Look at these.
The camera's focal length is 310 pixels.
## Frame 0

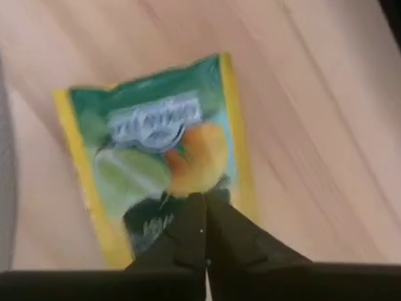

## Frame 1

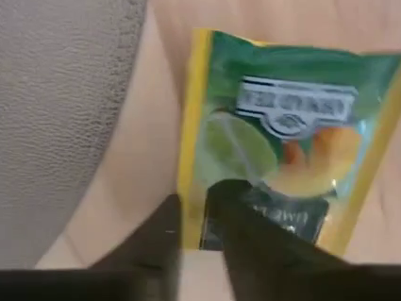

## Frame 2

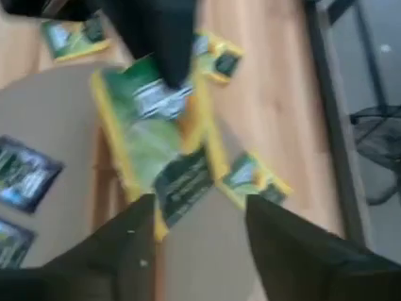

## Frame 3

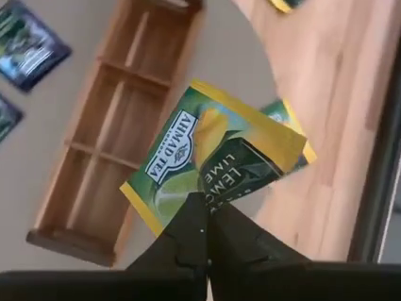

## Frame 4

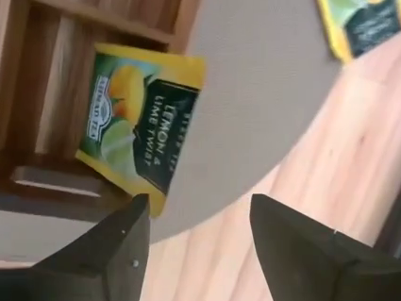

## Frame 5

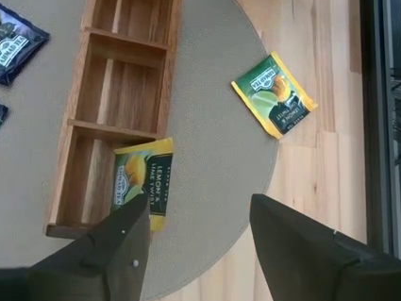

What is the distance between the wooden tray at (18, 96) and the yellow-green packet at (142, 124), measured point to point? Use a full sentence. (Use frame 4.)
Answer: The real-world distance between the wooden tray at (18, 96) and the yellow-green packet at (142, 124) is approximately 0.074 m.
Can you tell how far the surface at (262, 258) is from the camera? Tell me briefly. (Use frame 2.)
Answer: The depth of the surface at (262, 258) is 0.093 m.
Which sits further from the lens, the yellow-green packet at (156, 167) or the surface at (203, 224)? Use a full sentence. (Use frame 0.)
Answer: Depth comparison of the surface at (203, 224) and the yellow-green packet at (156, 167): the farther is the yellow-green packet at (156, 167).
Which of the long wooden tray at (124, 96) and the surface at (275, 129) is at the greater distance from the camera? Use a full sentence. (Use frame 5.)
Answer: Comparing the long wooden tray at (124, 96) with the surface at (275, 129), the object at greater depth is the surface at (275, 129).
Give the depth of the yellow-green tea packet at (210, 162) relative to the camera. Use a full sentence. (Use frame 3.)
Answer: The yellow-green tea packet at (210, 162) appears at a camera distance of 0.111 m.
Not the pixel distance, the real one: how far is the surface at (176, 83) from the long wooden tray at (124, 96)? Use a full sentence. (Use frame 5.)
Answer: The Euclidean distance from the surface at (176, 83) to the long wooden tray at (124, 96) measures 0.056 m.
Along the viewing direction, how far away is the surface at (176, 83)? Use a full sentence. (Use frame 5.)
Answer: The z-distance from the camera to the surface at (176, 83) is 0.305 m.
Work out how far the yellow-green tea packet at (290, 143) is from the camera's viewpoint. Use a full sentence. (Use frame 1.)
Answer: From the lens, the yellow-green tea packet at (290, 143) is about 0.090 m away.
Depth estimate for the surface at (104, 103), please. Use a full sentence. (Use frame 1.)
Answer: From the lens, the surface at (104, 103) is about 0.088 m away.
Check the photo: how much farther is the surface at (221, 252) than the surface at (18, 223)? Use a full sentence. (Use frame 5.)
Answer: The depth offset of the surface at (221, 252) relative to the surface at (18, 223) is 0.050 m.
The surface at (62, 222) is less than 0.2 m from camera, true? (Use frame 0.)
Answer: yes
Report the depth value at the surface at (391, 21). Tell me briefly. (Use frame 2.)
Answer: The depth of the surface at (391, 21) is 1.850 m.
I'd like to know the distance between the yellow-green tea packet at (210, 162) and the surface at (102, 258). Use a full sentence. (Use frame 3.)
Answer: The distance from the yellow-green tea packet at (210, 162) to the surface at (102, 258) is 0.164 m.
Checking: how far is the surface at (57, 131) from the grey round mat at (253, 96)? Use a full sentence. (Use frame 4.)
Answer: The grey round mat at (253, 96) lies at a distance from the surface at (57, 131) of about 0.125 m.
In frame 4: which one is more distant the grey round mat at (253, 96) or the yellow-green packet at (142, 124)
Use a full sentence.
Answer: Of the pair the grey round mat at (253, 96) and the yellow-green packet at (142, 124), the one farther out is the grey round mat.
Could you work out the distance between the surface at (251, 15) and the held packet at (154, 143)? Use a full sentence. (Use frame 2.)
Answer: The distance from the surface at (251, 15) to the held packet at (154, 143) is 0.416 m.
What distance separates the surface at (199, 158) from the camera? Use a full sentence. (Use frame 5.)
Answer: Looking through the camera, the surface at (199, 158) is about 0.300 m away.
